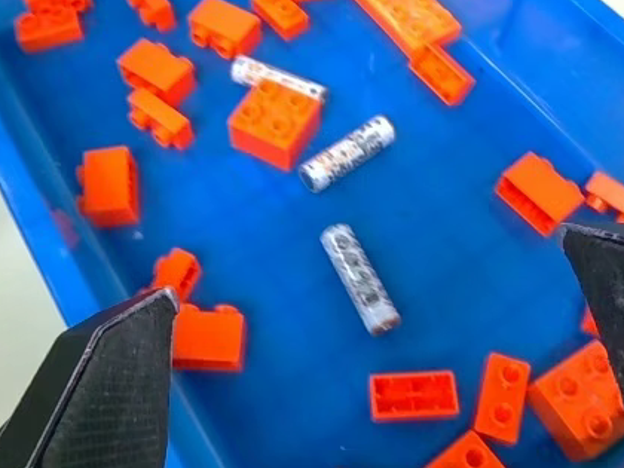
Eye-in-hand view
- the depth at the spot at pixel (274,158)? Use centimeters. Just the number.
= 25.3
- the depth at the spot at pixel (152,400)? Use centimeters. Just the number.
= 8.9
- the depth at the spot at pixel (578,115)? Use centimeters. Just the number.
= 25.1
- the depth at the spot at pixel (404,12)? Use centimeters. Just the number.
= 28.0
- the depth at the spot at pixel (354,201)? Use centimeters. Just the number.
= 25.2
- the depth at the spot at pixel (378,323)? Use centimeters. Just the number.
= 21.6
